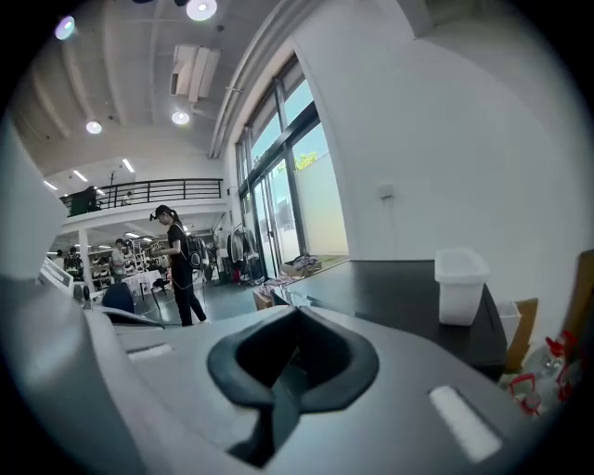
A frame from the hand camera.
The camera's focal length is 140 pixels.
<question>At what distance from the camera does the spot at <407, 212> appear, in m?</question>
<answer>0.757 metres.</answer>
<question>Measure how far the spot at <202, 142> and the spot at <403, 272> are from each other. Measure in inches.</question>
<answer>252.9 inches.</answer>
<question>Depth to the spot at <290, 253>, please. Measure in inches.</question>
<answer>91.5 inches.</answer>
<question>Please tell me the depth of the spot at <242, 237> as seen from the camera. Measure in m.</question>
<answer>3.084 metres.</answer>
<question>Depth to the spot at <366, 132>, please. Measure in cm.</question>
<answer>84.7 centimetres.</answer>
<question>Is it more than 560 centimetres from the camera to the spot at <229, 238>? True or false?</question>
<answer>False.</answer>
